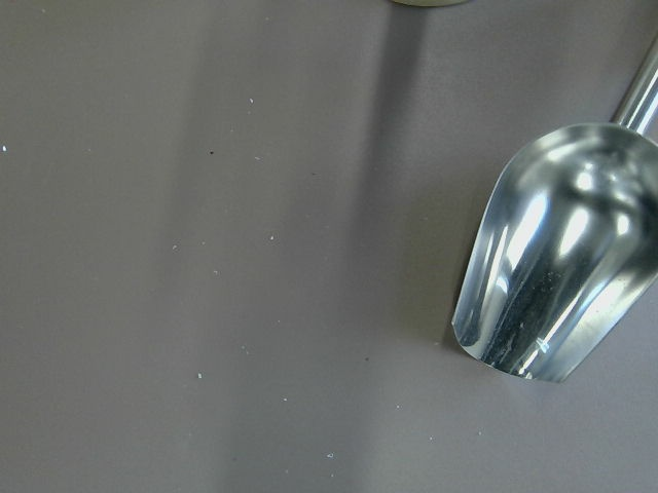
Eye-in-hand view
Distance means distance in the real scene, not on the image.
The distance from the spot at 443,23 to the spot at 80,156 is 257mm.
Between the spot at 111,77 and the spot at 326,172, the distance is 164mm.
The distance from the camera to the spot at 80,156 is 323mm.
The spot at 443,23 sits 306mm from the camera.
In this image, the depth of the spot at 208,348 is roughly 304mm.
Looking through the camera, the spot at 428,145 is about 301mm away.
